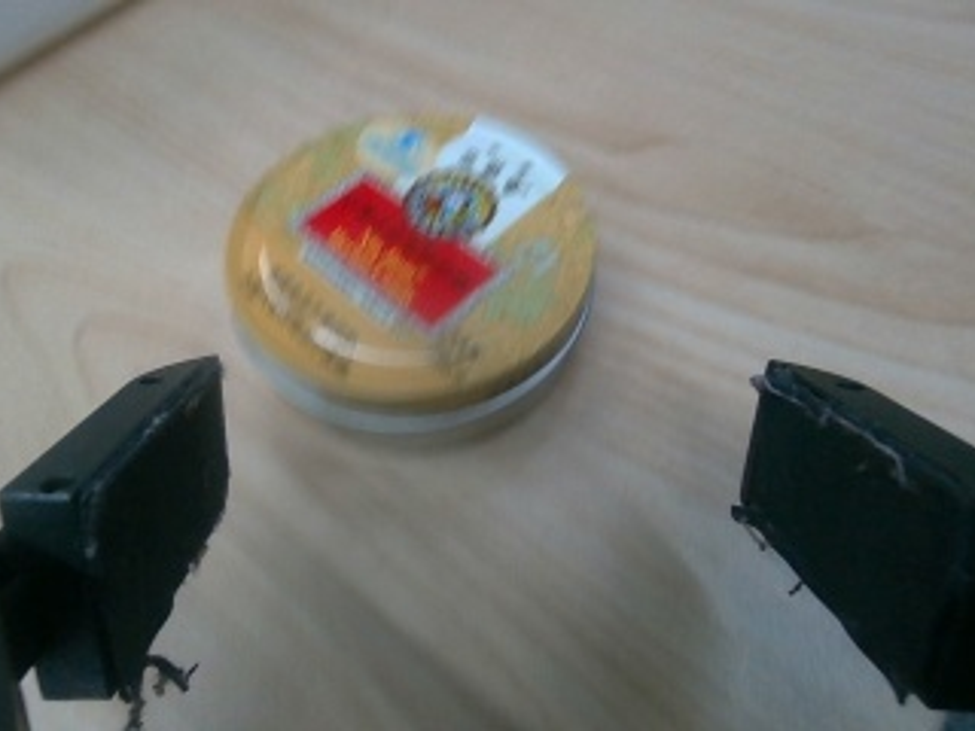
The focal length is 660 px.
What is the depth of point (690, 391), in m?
0.130
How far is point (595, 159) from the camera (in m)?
0.166
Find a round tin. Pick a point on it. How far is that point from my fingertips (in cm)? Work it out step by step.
Where the fingertips would meet: at (471, 403), depth: about 11.2 cm
Round tin: at (412, 242), depth: about 12.3 cm
Ahead = object depth - fingertip depth = 12.3 - 11.2 = 1.1 cm
Right of the fingertips: about -1.0 cm
Down from the fingertips: about -2.9 cm
Distance = sqrt(ahead^2 + right^2 + down^2) = sqrt(1.1^2 + (-1.0)^2 + (-2.9)^2) = 3.3 cm
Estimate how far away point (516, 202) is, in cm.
12.7
